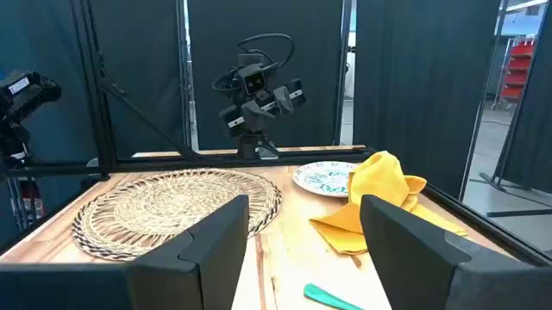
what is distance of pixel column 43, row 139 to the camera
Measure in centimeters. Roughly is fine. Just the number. 137
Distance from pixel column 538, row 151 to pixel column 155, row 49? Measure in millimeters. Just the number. 2893
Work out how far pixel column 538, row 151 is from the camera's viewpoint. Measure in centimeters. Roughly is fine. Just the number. 225
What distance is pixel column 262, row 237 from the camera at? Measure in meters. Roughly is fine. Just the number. 0.43
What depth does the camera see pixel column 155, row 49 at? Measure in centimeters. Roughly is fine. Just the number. 132
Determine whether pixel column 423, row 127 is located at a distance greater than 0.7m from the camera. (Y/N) Y
